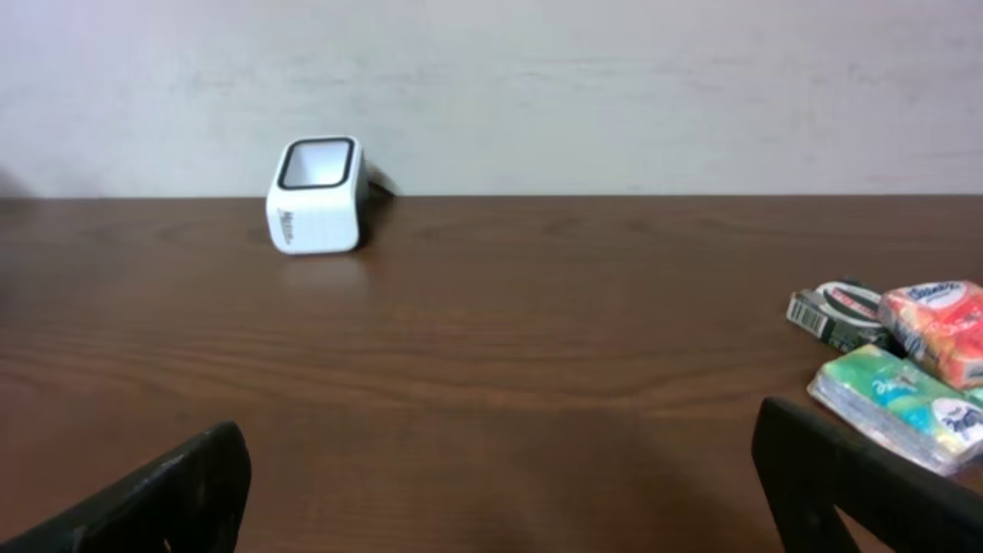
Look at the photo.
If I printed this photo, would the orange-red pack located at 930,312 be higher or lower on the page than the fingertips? The orange-red pack located at 930,312 is higher in the photo.
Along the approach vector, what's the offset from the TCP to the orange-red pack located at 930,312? Around 20.1 cm to go.
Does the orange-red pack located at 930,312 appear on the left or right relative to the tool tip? It's right for the orange-red pack located at 930,312.
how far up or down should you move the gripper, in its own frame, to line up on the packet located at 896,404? The TCP, moving up or down in gripper coordinates to center on the packet located at 896,404, needs to go 10.7 cm down.
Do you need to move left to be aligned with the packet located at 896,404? no
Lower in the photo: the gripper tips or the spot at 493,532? The spot at 493,532 is lower in the photo.
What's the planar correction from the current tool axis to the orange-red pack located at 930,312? The gripper should go 27.5 cm right and 7.9 cm down.
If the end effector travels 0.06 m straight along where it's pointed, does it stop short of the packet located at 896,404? yes
